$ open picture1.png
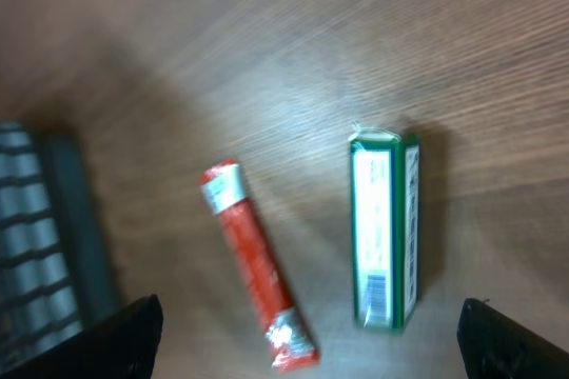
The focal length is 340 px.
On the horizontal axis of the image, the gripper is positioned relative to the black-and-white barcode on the left.
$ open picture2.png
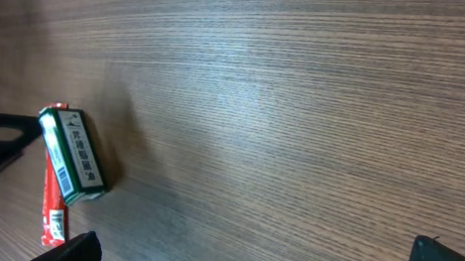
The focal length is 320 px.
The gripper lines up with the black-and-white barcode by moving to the left.
